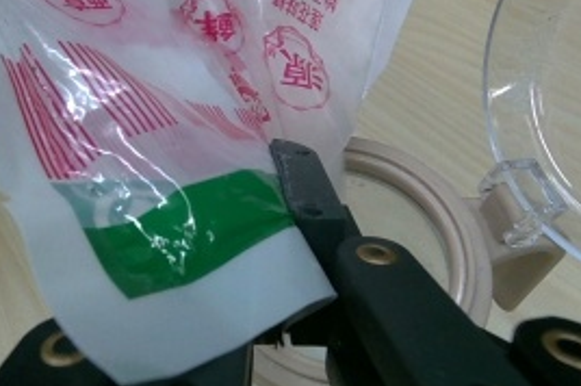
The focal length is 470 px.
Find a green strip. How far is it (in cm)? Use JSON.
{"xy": [159, 252], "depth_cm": 6.8}
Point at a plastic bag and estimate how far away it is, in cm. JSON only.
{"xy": [131, 168], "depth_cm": 7.6}
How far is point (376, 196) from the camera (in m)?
0.147
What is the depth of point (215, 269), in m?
0.069
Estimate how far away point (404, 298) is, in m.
0.062
